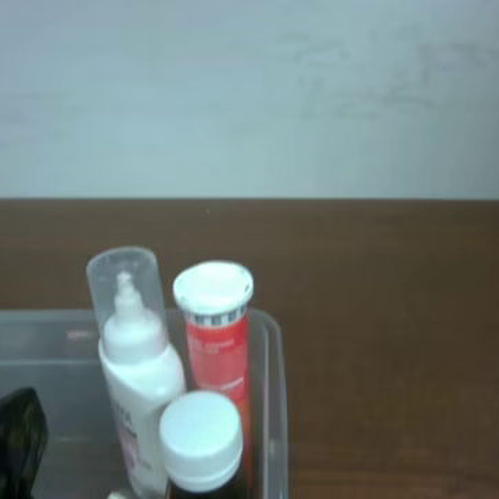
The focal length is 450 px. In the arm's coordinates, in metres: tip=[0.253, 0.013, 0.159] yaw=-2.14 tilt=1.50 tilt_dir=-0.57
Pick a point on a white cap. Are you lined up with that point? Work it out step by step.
White cap: pixel (201, 434)
Spot straight below the gripper: below the image
Offset right in the image ≈ -0.022 m
Offset up in the image ≈ 0.040 m
Image right, in the arm's axes = (cos(yaw), sin(yaw)) = (cos(-2.14), sin(-2.14)) = (-0.539, -0.842)
Image up, in the arm's axes = (-sin(yaw), cos(yaw)) = (0.842, -0.539)
Move = offset right × image right + offset up × image up = -0.022 × (-0.539, -0.842) + 0.040 × (0.842, -0.539) = (0.046, -0.003) m
Goal = tip + move = (0.253, 0.013) + (0.046, -0.003) = (0.299, 0.010) m
Distance to move = √(0.046² + (-0.003)²) = 0.046 m
Lined up (within 0.02 m)? 0.046 ≥ 0.02, so no
